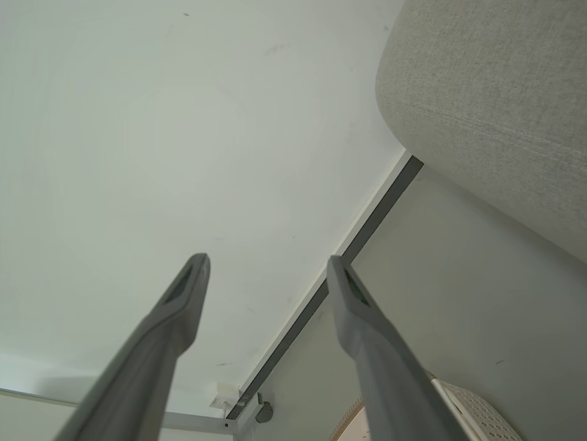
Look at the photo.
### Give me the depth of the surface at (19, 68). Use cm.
50.3 centimeters

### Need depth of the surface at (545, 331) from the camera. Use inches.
16.4 inches

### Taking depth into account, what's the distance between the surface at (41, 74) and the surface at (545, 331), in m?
0.919 meters

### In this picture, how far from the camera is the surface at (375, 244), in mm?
801 millimeters

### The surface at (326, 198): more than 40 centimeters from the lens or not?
Yes

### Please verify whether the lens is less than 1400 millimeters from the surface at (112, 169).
Yes

